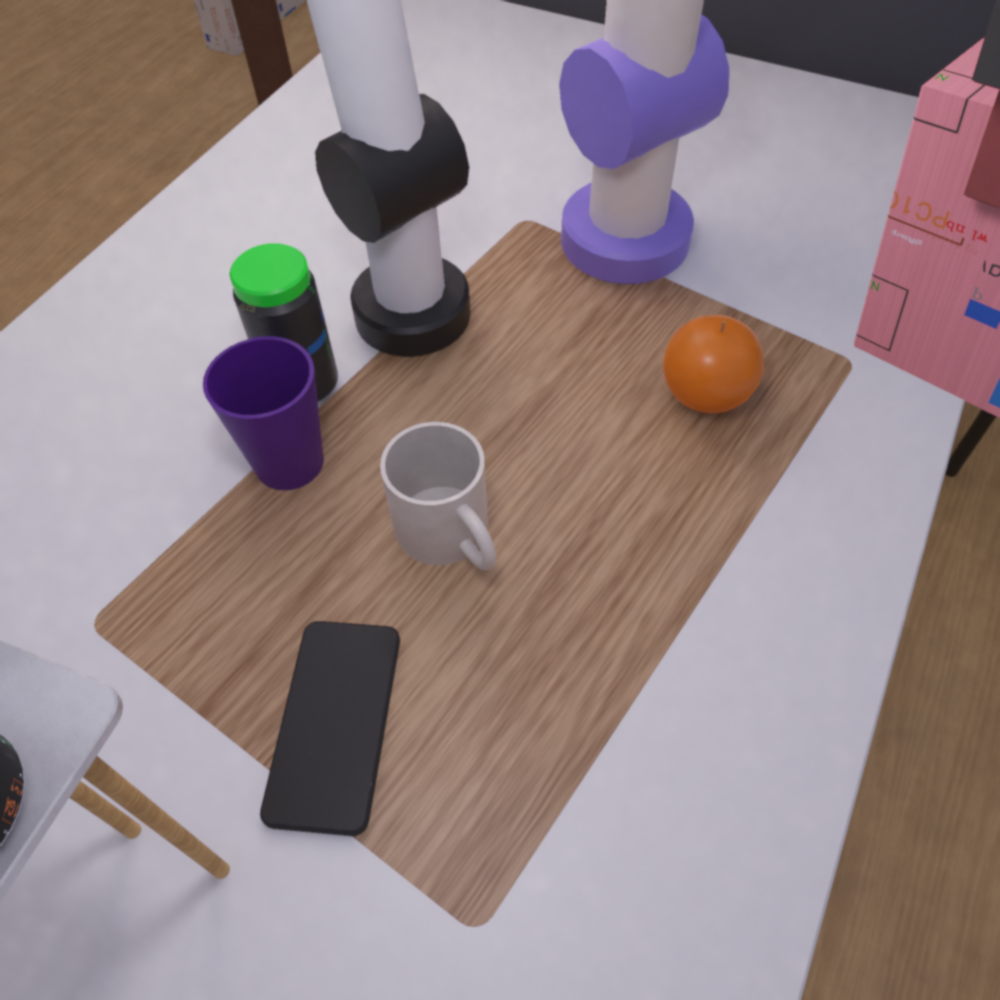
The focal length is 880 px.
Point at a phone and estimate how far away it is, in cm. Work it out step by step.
Position in the image: (332, 730)
Edges: (311, 832), (347, 623)
Size in pixels = sqrt((347 - 311)^2 + (832 - 623)^2) = 212 px
True size: about 14.1 cm
Depth = focal length * true size / size in pixels = 880 * 14.1 / 212 = 58.5 cm
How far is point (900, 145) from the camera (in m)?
0.94
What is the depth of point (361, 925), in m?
0.52
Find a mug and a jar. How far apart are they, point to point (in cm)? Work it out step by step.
Mug: at (437, 476), depth: about 67.8 cm
Jar: at (284, 305), depth: about 65.4 cm
Gap across the image: about 16.9 cm
Depth gap = 67.8 - 65.4 = 2.4 cm
Straight-line distance = sqrt(gap across the image^2 + depth gap^2) = sqrt(16.9^2 + 2.4^2) = 17.1 cm
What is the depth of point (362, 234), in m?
0.68
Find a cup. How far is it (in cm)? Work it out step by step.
Position in the image: (267, 388)
Edges: (235, 343), (319, 471)
Size in pixels = sqrt((319 - 235)^2 + (471 - 343)^2) = 153 px
True size: about 11.6 cm
Depth = focal length * true size / size in pixels = 880 * 11.6 / 153 = 66.7 cm
